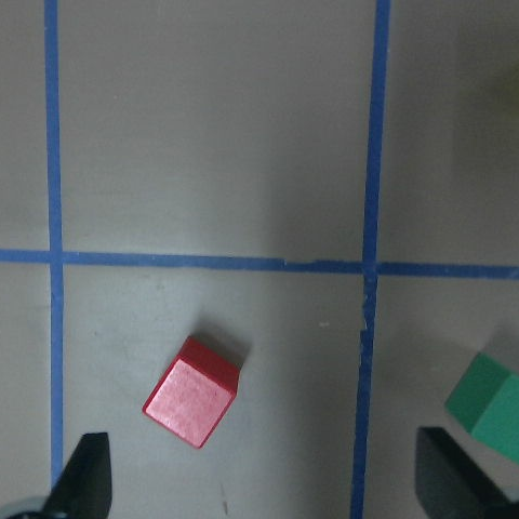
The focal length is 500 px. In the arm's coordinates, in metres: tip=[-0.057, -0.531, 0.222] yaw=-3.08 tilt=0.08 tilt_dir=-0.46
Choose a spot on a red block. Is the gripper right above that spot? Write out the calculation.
Red block: at (194, 394)
Where the gripper would land: (258, 314)
Offset right in the picture ~ -0.044 m
Offset up in the picture ~ -0.044 m
Picture right, in the arm's axes = (cos(yaw), sin(yaw)) = (cos(-3.08), sin(-3.08)) = (-0.998, -0.062)
Picture up, in the arm's axes = (-sin(yaw), cos(yaw)) = (0.062, -0.998)
Move = offset right * picture right + offset up * picture up = -0.044 * (-0.998, -0.062) + (-0.044) * (0.062, -0.998) = (0.041, 0.047) m
Target = tip + move = (-0.057, -0.531) + (0.041, 0.047) = (-0.016, -0.484) m
Length of the move = sqrt(0.041**2 + 0.047**2) = 0.062 m
Lined up (within 0.02 m)? 0.062 >= 0.02, so no
